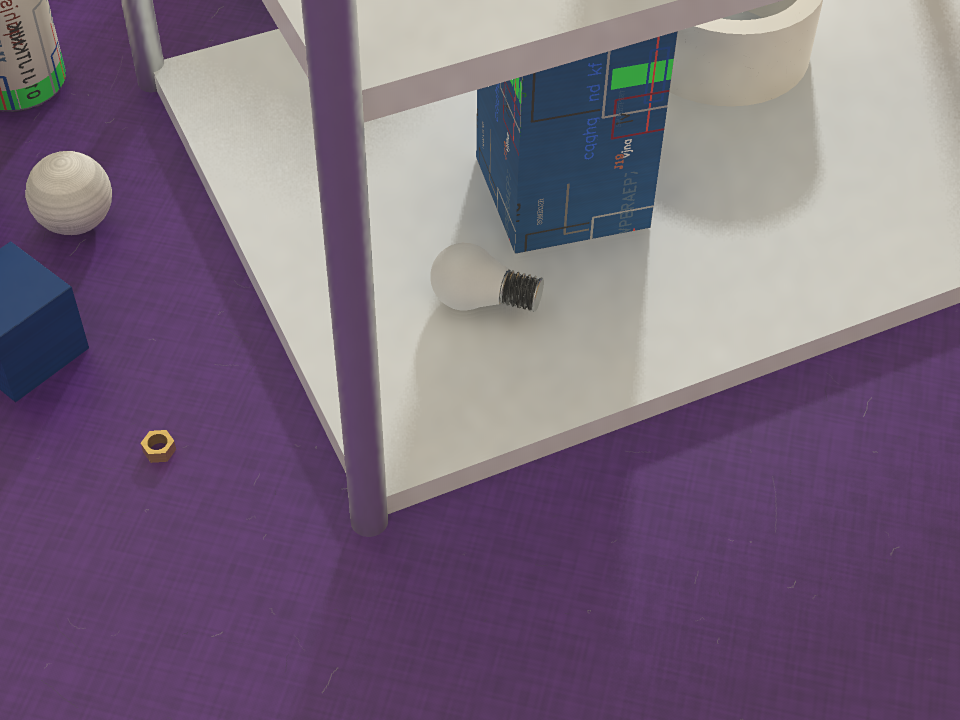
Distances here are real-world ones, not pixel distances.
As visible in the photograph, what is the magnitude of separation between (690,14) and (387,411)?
0.24m

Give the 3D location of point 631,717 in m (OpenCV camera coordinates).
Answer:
(0.060, 0.141, 0.602)

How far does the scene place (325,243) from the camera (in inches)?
20.56

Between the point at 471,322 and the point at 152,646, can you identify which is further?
the point at 471,322

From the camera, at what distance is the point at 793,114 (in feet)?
2.67

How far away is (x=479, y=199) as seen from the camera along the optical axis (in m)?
0.77

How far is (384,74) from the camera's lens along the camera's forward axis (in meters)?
0.48

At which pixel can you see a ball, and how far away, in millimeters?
(68, 193), 737 millimeters

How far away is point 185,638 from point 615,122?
29.6cm

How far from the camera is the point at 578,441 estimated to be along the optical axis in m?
0.69

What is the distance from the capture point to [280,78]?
0.83 metres

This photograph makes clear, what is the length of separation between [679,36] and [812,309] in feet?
0.56

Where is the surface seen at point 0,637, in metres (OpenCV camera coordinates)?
(-0.195, 0.113, 0.621)

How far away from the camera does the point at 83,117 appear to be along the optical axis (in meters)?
0.82

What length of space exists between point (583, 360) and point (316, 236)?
150 millimetres

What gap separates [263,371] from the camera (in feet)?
2.34

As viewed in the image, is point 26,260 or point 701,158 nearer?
point 26,260

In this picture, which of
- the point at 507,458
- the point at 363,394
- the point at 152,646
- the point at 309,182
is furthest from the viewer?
the point at 309,182
